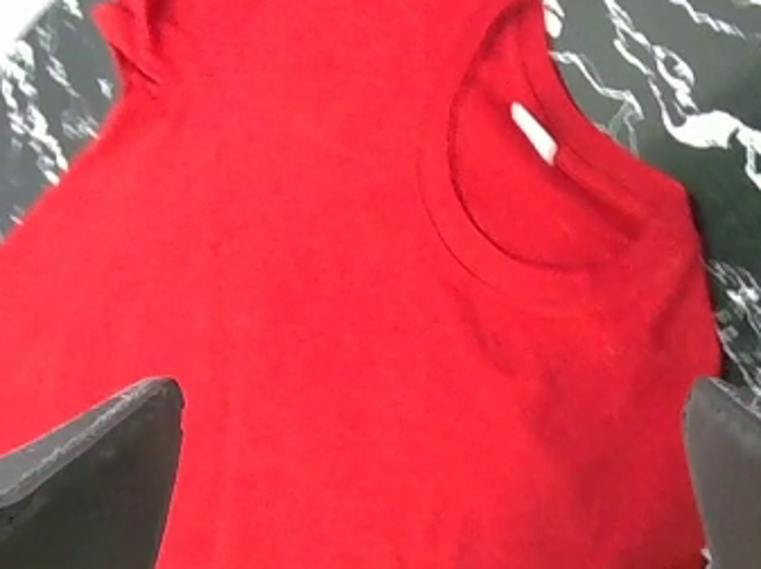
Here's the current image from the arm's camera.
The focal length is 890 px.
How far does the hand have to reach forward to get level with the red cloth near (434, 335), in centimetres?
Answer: 20.2 cm
